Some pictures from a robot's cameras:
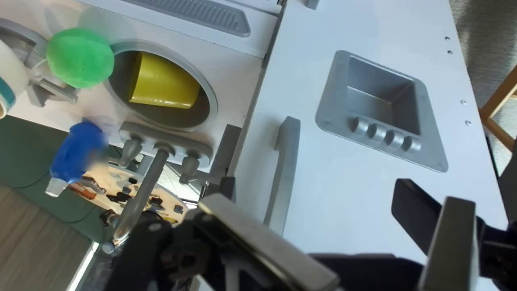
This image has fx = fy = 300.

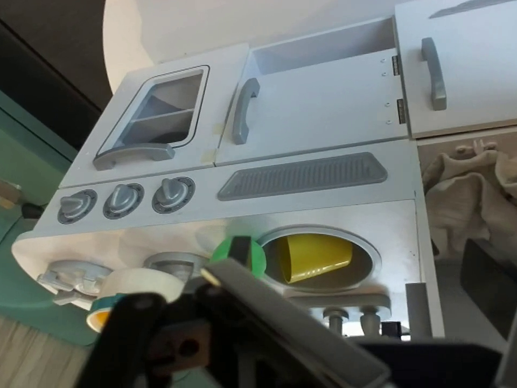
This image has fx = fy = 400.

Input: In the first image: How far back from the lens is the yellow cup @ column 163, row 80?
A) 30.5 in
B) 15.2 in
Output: B
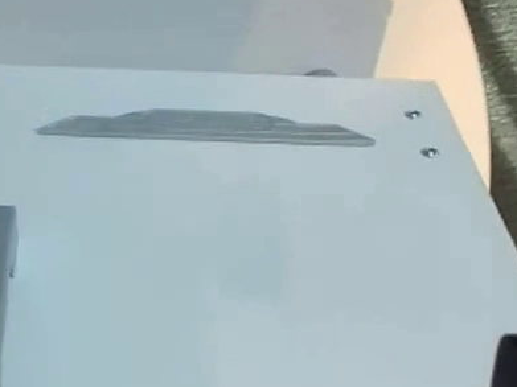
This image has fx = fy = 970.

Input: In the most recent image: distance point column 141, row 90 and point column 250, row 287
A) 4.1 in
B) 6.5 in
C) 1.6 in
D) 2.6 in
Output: B
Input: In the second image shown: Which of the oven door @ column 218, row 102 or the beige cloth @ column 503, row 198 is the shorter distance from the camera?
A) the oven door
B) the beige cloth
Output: B
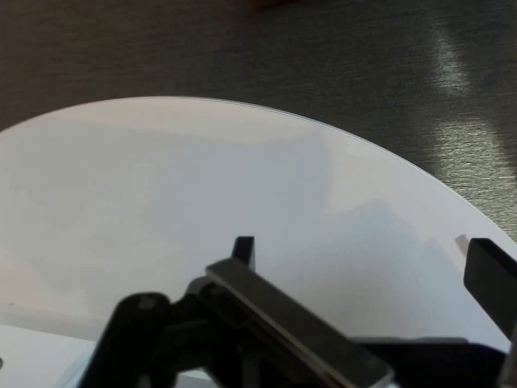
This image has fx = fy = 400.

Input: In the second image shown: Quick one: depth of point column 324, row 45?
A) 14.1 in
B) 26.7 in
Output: B
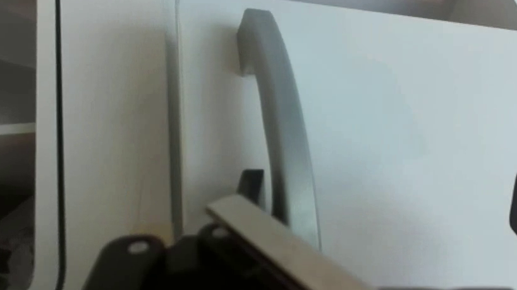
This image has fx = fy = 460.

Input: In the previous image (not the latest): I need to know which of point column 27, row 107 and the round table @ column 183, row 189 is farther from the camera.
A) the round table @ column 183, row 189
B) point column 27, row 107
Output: B
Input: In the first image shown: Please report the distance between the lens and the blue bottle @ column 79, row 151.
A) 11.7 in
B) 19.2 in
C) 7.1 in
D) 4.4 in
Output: B
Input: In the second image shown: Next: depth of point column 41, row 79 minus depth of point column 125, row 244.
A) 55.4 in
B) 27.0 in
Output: A
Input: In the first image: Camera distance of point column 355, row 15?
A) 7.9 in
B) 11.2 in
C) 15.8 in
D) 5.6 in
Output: C
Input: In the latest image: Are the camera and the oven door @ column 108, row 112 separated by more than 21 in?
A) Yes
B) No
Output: B
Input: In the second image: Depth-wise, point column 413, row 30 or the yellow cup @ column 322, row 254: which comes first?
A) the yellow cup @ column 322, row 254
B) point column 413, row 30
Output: A
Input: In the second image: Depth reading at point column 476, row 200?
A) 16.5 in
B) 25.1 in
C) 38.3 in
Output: A
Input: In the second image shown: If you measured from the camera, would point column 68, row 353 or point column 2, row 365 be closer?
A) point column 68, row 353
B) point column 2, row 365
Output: B
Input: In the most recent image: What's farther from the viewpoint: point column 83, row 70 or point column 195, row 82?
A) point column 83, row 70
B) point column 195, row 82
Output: A
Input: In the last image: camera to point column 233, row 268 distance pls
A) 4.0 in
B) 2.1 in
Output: A
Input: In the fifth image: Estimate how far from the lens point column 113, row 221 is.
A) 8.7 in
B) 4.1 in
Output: A
